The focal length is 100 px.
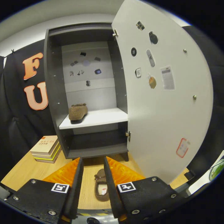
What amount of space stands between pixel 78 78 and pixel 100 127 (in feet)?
1.38

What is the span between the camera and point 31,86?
63.9 cm

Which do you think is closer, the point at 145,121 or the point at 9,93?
the point at 145,121

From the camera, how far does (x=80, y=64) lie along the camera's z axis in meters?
0.61

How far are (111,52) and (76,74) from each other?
29.7cm

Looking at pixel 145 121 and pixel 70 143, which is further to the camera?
pixel 70 143

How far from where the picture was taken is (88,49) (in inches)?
23.37

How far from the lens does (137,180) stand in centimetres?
6.9

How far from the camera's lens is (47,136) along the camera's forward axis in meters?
0.65

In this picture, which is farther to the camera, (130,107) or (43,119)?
(43,119)

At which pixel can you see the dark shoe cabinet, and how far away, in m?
[53, 93], 0.401 m

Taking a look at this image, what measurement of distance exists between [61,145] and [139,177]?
442mm

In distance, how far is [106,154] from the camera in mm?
472

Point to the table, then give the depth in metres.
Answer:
(22, 174), 0.304 metres

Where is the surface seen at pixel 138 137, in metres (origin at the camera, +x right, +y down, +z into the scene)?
(0.109, 0.113, 0.386)

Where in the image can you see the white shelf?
(106,117)

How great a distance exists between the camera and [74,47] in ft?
1.86

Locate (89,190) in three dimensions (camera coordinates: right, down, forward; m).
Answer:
(-0.080, 0.404, 0.319)

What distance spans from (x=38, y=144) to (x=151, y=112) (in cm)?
69.4

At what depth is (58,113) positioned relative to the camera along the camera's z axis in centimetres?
44.1
